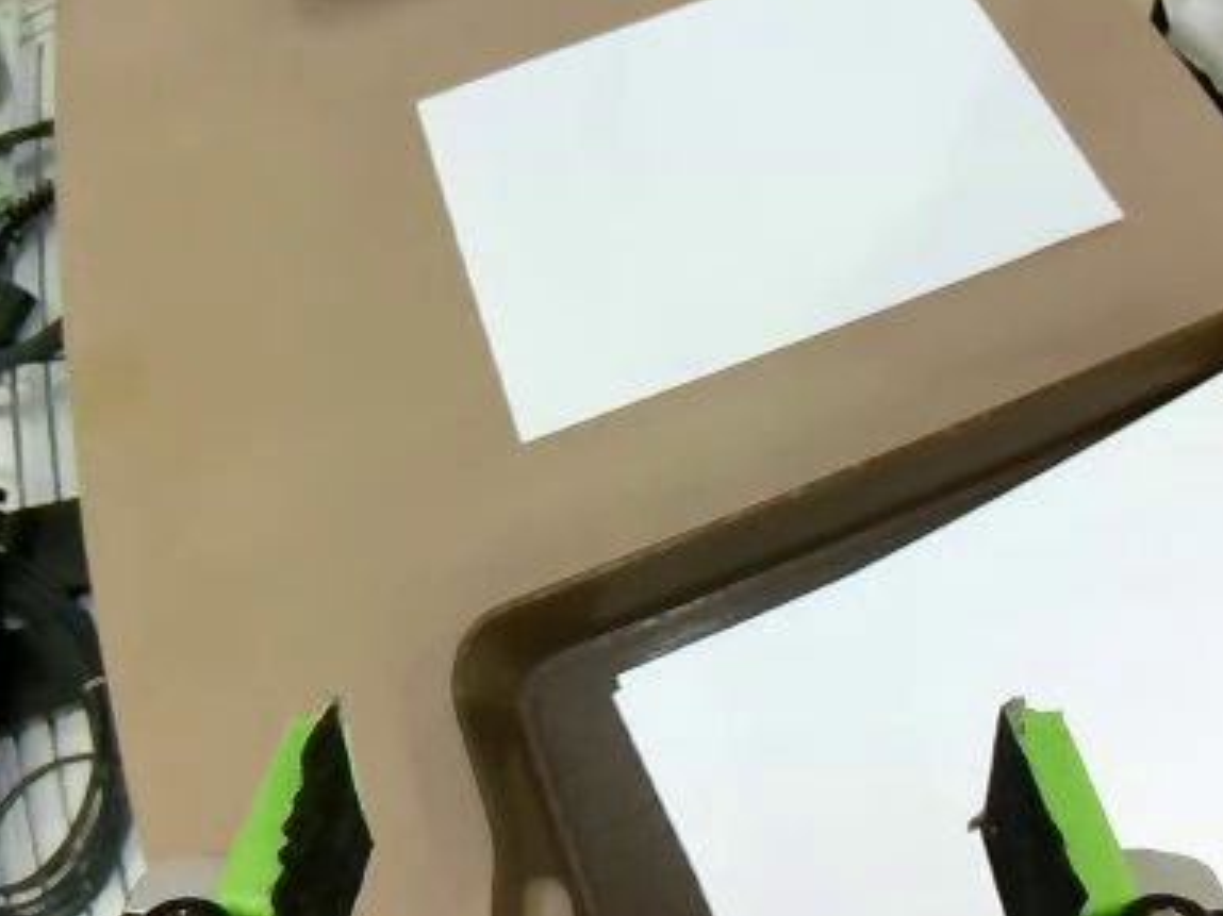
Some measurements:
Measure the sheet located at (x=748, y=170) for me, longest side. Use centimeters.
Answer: Roughly 29.6 centimeters
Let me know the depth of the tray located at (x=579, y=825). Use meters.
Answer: Roughly 0.420 meters
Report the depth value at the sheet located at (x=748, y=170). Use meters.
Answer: Roughly 0.545 meters
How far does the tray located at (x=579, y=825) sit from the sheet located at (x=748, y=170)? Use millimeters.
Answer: Roughly 308 millimeters
